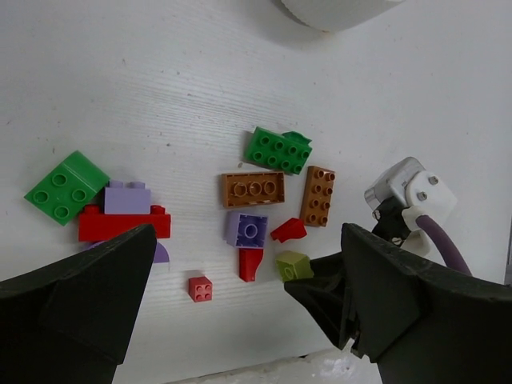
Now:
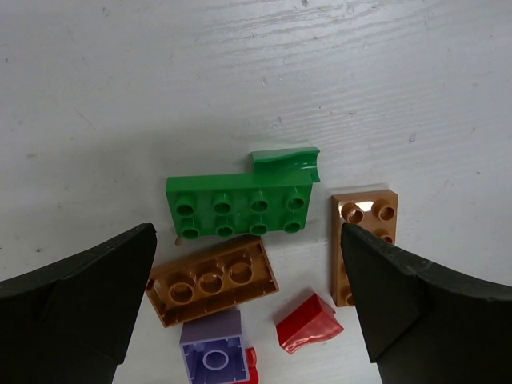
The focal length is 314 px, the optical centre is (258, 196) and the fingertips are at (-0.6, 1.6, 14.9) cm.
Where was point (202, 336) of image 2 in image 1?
[249, 213]
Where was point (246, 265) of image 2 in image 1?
[273, 183]
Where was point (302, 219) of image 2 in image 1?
[301, 168]
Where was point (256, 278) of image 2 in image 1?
[276, 192]
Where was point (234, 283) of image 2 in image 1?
[265, 192]
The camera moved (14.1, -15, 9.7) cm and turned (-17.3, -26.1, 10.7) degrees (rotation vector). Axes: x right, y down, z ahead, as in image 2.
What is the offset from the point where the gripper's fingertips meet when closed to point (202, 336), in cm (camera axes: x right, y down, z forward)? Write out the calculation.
Match in image 1: (249, 213)
Lens distortion: small
Corrected for the turn = (249, 213) rotated by (17.3, 26.1, -10.7) degrees = (397, 99)
Shift in y = 99 - 336 = -237 px
Pixels from centre = 99 - 196 = -97 px
Depth = (focal length · move down - pixels from centre · move ahead) / shift = (314 · (-15) - (-97) · 9.7) / (-237) = (-4710 - (-940.9)) / (-237) = -3769.1 / (-237) = 15.9 cm
Right of the camera = (x - centre x) · depth / focal length = (202 - 258) · 15.9 / 314 = -2.8 cm
Down from the camera = (y - centre y) · depth / focal length = (336 - 196) · 15.9 / 314 = 7.1 cm
Offset = (right, down, depth) - fingertips = (-2.8, 7.1, 15.9) - (-0.6, 1.6, 14.9) = (-2.2, 5.5, 1.0) cm
If I closed now, would that point be between the fingertips? no
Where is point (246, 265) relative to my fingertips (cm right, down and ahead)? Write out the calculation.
Match in image 1: (273, 183)
Lens distortion: small
Corrected for the turn = (273, 183) rotated by (17.3, 26.1, -10.7) degrees = (424, 54)
Shift in y = 54 - 265 = -211 px
Pixels from centre = 54 - 196 = -142 px
Depth = (focal length · move down - pixels from centre · move ahead) / shift = (314 · (-15) - (-142) · 9.7) / (-211) = (-4710 - (-1377.4)) / (-211) = -3332.6 / (-211) = 15.8 cm
Right of the camera = (x - centre x) · depth / focal length = (246 - 258) · 15.8 / 314 = -0.6 cm
Down from the camera = (y - centre y) · depth / focal length = (265 - 196) · 15.8 / 314 = 3.5 cm
Offset = (right, down, depth) - fingertips = (-0.6, 3.5, 15.8) - (-0.6, 1.6, 14.9) = (0.0, 1.9, 0.9) cm
If I closed now, would that point be between the fingertips? no
